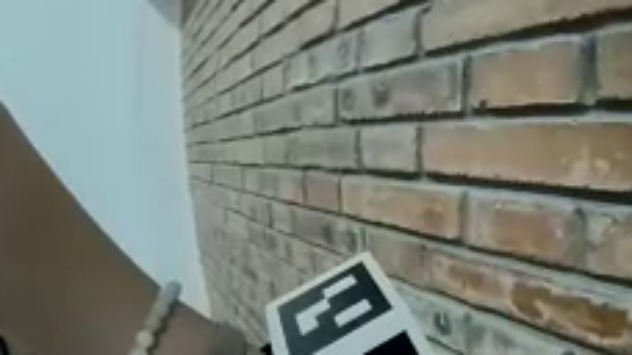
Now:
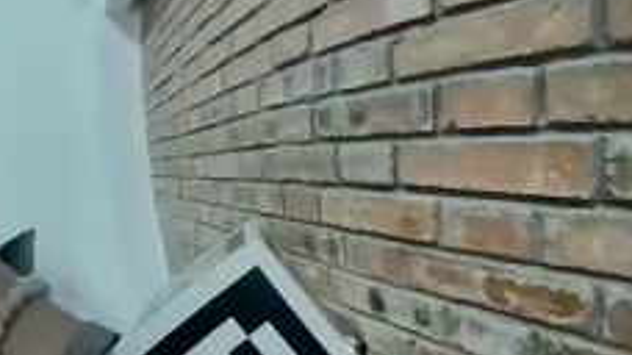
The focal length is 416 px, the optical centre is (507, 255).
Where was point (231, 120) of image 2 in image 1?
[258, 104]
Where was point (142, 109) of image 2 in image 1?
[180, 94]
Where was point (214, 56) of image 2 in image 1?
[245, 38]
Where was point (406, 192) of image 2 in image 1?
[429, 181]
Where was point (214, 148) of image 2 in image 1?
[242, 132]
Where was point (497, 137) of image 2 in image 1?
[535, 117]
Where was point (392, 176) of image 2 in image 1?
[415, 162]
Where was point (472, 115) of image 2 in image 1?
[507, 91]
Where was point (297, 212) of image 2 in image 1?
[318, 200]
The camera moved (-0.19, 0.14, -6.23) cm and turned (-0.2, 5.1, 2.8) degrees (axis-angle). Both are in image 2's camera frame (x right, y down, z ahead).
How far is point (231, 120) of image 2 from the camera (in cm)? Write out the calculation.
Same point in image 1: (258, 104)
Lens distortion: too large to triangulate
Depth: about 72.6 cm
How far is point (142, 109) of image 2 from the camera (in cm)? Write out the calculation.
Same point in image 1: (180, 94)
Lens distortion: too large to triangulate
Depth: about 125.8 cm
